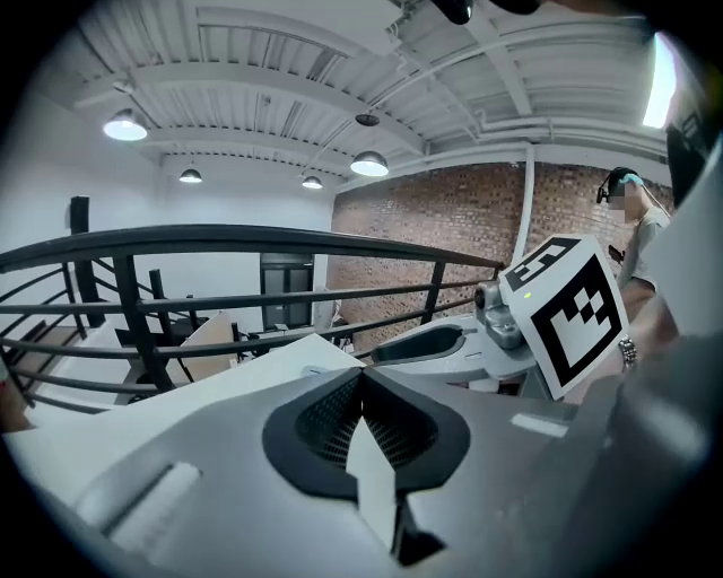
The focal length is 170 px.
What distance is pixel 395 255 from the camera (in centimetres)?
79.5

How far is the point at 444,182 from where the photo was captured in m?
2.51

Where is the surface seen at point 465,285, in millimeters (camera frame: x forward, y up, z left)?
(1364, 19, -917)

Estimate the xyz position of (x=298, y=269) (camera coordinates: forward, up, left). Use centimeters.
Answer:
(639.7, 70.2, 244.5)

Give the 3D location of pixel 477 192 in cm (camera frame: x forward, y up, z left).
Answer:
(208.3, 142.9, -173.9)

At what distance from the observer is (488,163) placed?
1.84 m

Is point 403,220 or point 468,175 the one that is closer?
point 468,175

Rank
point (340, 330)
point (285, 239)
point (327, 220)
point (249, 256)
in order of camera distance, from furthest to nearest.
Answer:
point (327, 220) > point (249, 256) > point (340, 330) > point (285, 239)

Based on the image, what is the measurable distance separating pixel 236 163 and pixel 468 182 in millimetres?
5980

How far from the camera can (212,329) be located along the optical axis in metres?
3.25

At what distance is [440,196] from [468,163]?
738mm

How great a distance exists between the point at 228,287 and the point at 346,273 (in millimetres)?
4020

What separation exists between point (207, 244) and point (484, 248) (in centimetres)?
284.6

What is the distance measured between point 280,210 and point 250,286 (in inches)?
110.40

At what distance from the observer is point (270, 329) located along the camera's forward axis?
6558mm

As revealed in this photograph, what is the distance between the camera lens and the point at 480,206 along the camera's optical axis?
2080 millimetres

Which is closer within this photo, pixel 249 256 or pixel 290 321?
pixel 249 256

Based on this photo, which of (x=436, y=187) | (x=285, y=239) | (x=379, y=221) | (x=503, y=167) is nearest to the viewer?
(x=285, y=239)

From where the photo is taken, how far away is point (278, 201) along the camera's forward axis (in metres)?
4.91

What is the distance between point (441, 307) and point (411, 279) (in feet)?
7.25

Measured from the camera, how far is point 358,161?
1910mm

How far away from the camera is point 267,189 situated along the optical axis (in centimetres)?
456.4
